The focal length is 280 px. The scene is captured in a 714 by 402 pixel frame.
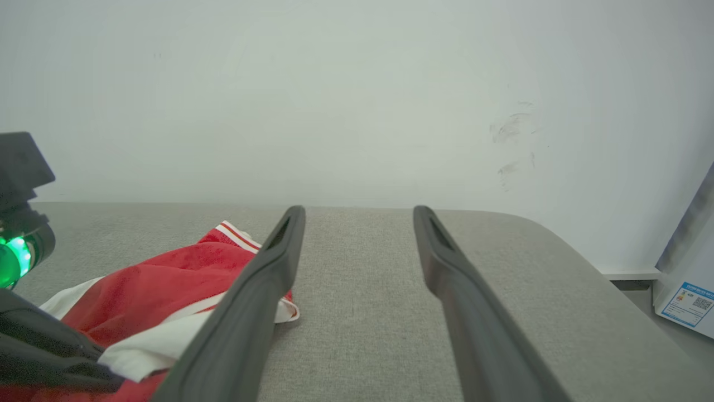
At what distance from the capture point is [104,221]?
0.410 metres

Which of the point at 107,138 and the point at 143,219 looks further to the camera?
the point at 107,138

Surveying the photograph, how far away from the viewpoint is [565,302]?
0.288 meters

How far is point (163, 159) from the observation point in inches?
24.87

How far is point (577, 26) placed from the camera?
502 mm

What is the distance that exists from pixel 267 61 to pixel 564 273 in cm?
60.9

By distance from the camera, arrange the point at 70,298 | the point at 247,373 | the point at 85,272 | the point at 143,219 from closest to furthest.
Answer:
1. the point at 247,373
2. the point at 70,298
3. the point at 85,272
4. the point at 143,219

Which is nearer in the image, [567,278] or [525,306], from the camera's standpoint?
[525,306]

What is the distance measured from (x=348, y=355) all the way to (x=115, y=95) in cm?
71.8

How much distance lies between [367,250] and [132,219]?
37.7 centimetres

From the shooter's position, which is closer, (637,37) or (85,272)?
(85,272)

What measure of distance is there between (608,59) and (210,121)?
2.757 ft

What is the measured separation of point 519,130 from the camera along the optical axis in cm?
58.9

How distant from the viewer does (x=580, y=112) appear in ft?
1.869

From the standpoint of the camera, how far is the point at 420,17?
0.505 meters

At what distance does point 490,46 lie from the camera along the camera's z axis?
523 mm

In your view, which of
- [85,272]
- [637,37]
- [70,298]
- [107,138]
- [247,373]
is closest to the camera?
[247,373]

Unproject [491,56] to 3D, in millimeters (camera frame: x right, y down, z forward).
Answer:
(267, -279, 530)

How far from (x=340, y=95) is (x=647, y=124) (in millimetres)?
684

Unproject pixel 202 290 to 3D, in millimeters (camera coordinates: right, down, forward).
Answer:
(-124, 75, 218)

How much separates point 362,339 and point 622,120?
73.1 cm

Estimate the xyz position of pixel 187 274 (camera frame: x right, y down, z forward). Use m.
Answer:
(-0.143, 0.065, 0.228)

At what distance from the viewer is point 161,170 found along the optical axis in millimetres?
643
